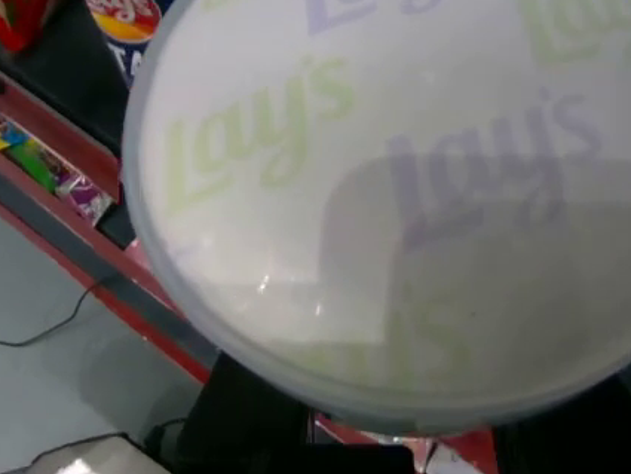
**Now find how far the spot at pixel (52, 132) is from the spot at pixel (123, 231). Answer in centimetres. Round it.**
~43 cm.

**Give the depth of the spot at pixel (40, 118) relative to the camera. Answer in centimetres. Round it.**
~44 cm.

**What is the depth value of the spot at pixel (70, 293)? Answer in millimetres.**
~1329 mm.

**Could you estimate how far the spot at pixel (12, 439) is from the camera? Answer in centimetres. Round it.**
~121 cm.

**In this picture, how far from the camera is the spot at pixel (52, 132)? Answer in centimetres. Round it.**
~45 cm.

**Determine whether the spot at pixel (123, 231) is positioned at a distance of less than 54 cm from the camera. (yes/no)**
No.

